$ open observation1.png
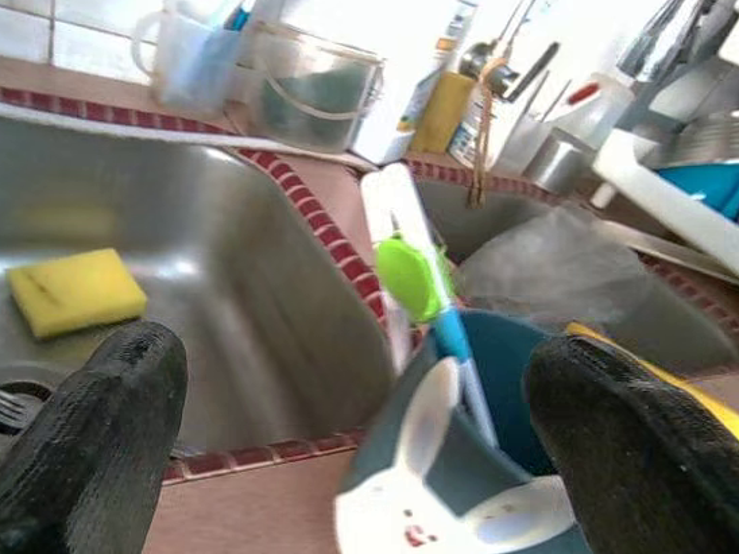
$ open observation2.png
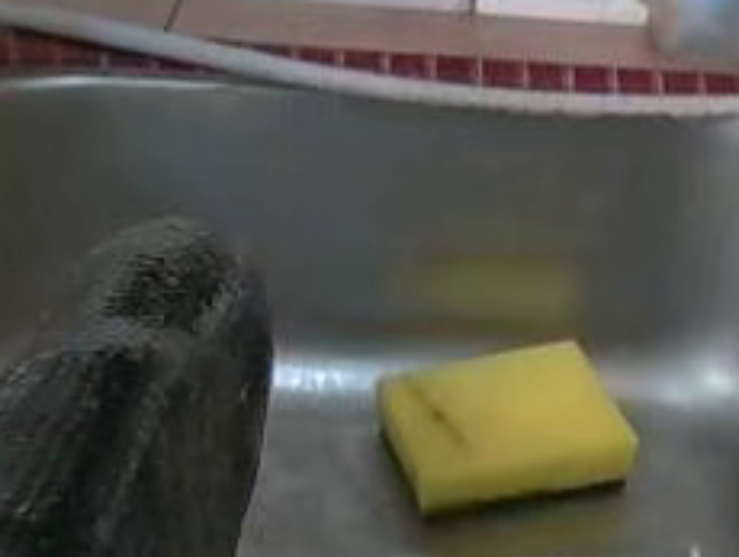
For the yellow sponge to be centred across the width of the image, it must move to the left.
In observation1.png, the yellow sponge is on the left.
